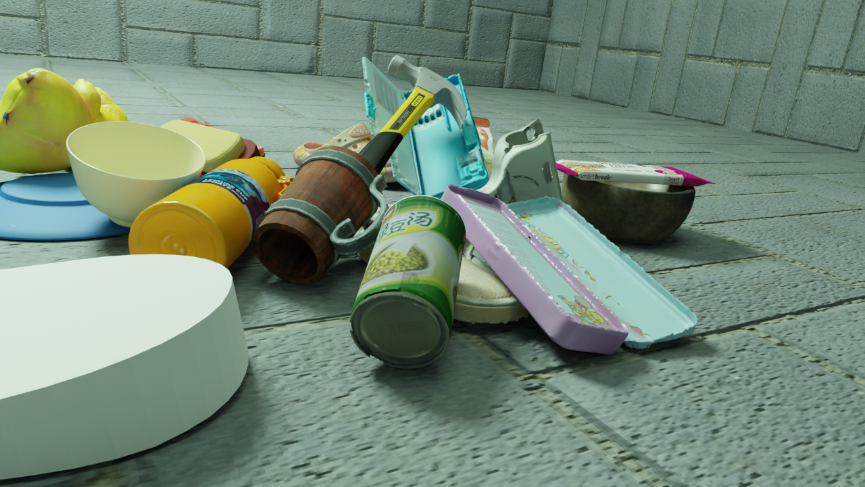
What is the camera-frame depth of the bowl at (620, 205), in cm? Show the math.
Edges: (562, 197), (691, 210)
Actual span across the line of sight ≈ 16.6 cm
Apparent span = √((691 − 562)² + (210 − 197)²) = 130 px
Focal length ≈ 620 px
Distance = focal length × actual span ÷ apparent span = 620 × 16.6 ÷ 130 = 79.2 cm
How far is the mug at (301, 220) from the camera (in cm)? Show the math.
Edges: (367, 161), (270, 272)
Actual span across the line of sight ≈ 12.9 cm
Apparent span = √((367 − 270)² + (272 − 161)²) = 147 px
Distance = focal length × actual span ÷ apparent span = 620 × 12.9 ÷ 147 = 54.4 cm
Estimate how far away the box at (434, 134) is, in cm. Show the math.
Edges: (363, 57), (484, 184)
Actual span across the line of sight ≈ 23.8 cm
Apparent span = √((484 − 363)² + (184 − 57)²) = 175 px
Distance = focal length × actual span ÷ apparent span = 620 × 23.8 ÷ 175 = 84.3 cm
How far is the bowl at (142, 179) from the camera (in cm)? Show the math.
Edges: (69, 162), (206, 162)
Actual span across the line of sight ≈ 13.1 cm
Apparent span = 206 − 69 = 137 px
Distance = focal length × actual span ÷ apparent span = 620 × 13.1 ÷ 137 = 59.3 cm
